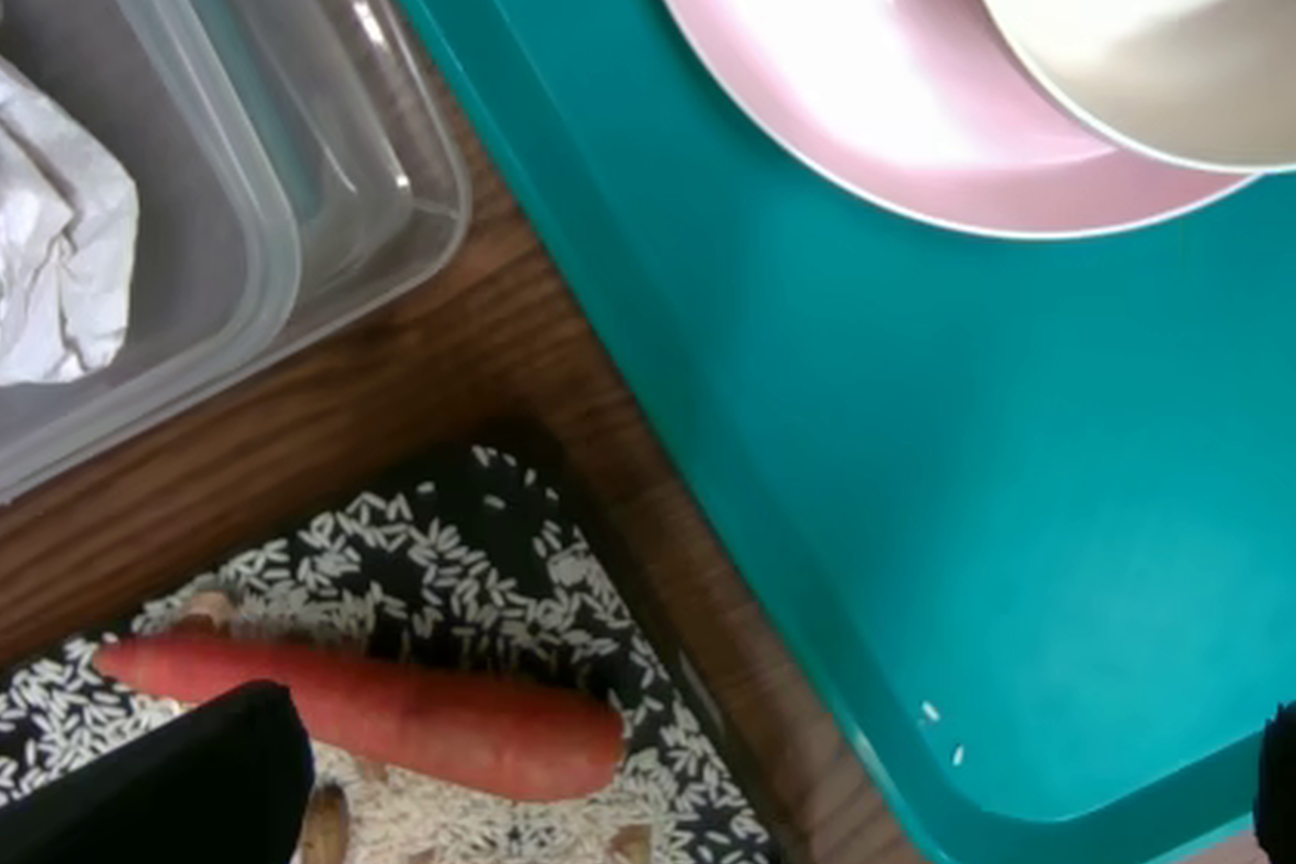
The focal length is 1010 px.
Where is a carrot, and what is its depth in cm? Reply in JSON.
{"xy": [498, 735], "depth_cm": 24.4}
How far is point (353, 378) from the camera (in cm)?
25.2
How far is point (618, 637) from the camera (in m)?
0.267
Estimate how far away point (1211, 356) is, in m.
0.255
